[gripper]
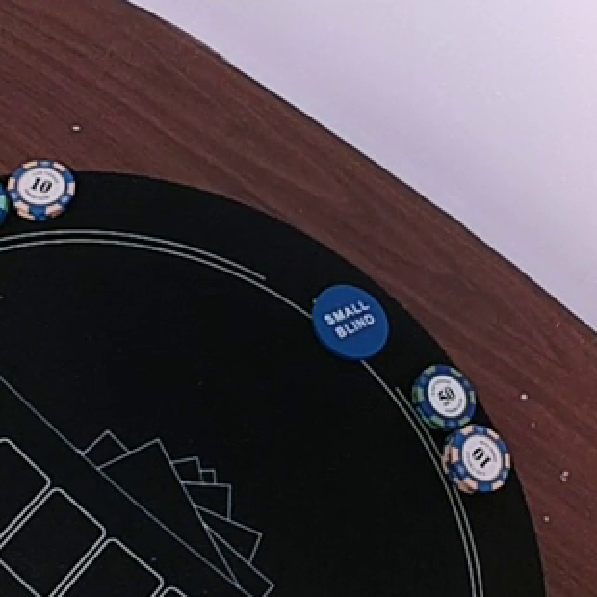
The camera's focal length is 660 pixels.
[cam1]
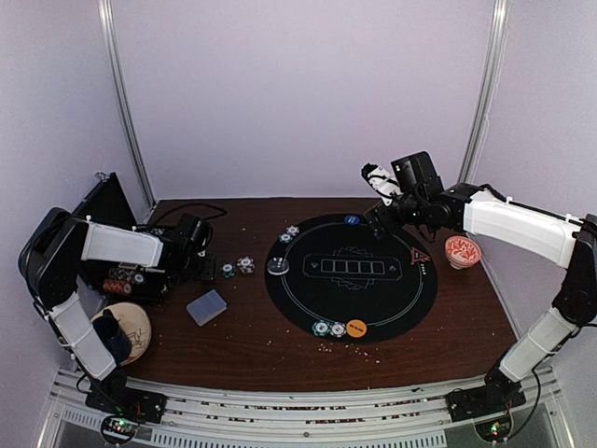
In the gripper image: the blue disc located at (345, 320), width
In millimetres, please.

49 mm.

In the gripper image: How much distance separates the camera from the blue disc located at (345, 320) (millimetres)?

386 mm.

